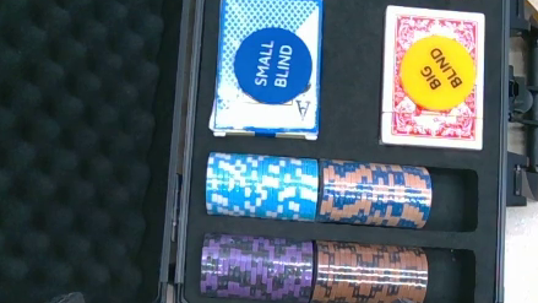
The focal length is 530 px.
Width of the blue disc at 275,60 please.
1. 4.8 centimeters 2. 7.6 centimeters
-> 1. 4.8 centimeters
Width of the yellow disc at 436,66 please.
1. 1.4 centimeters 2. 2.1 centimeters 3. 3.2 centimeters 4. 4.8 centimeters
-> 4. 4.8 centimeters
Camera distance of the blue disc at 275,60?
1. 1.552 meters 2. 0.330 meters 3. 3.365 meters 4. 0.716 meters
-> 2. 0.330 meters
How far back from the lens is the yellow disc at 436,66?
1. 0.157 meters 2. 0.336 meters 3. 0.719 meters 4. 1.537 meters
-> 2. 0.336 meters
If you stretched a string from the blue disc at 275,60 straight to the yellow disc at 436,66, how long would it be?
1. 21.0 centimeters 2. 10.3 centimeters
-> 2. 10.3 centimeters
